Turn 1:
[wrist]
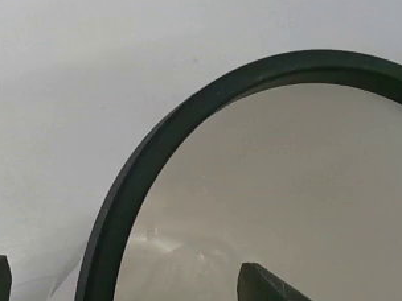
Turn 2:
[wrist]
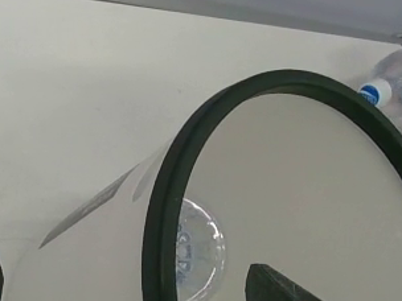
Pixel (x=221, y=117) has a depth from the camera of 21.7 cm.
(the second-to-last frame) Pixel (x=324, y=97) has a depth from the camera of 19.9 cm.
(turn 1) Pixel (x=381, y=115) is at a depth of 21.1 cm.
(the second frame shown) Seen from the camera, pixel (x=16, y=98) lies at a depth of 43.6 cm.
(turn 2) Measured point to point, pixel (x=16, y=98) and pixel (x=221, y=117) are 27.6 cm apart.
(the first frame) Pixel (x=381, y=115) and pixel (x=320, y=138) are 2.4 cm apart.
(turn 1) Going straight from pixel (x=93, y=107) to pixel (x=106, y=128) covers 2.0 cm.
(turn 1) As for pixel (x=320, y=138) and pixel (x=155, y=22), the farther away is pixel (x=155, y=22).
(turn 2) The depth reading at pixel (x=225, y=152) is 25.9 cm.
